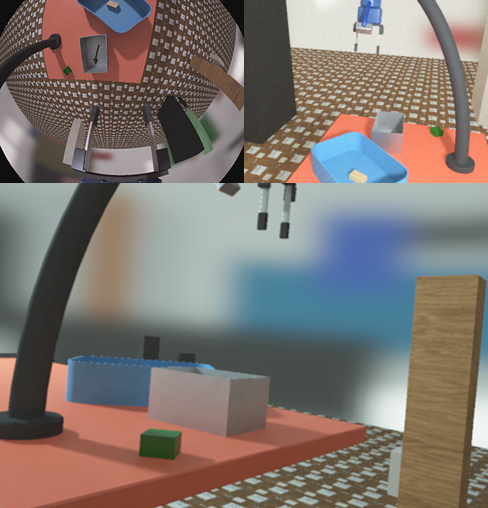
For the block at (112, 5), what's the left/right correction for the gripper? Give it in mm. A rough figure will do. Answer: Left 35 millimeters
How far left/right must the TCP travel to sit in line with the bin at (91, 52)? Give it in mm. A rough figure will do. Answer: Left 145 millimeters
The block at (112, 5): how far in front of the fingers, along the direction the hand points? Give it in mm. A rough figure will do. Answer: 316 millimeters
how much further forward from fingertips to the bin at (91, 52)
Give it in mm. A rough figure will do. Answer: 315 millimeters
